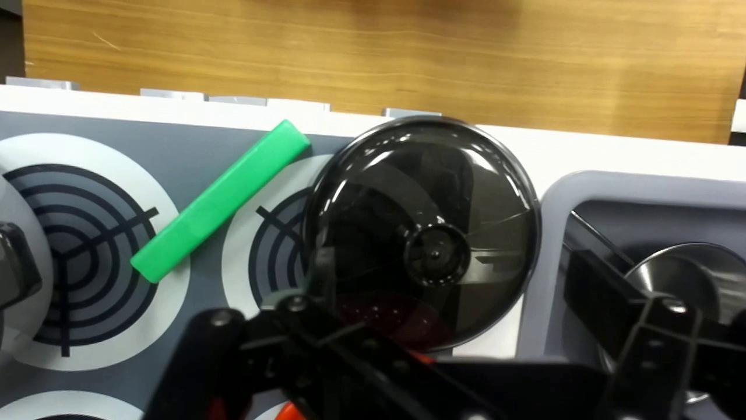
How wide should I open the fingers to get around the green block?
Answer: 1.5 cm
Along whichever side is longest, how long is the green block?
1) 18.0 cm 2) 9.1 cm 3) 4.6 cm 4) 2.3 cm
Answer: 2
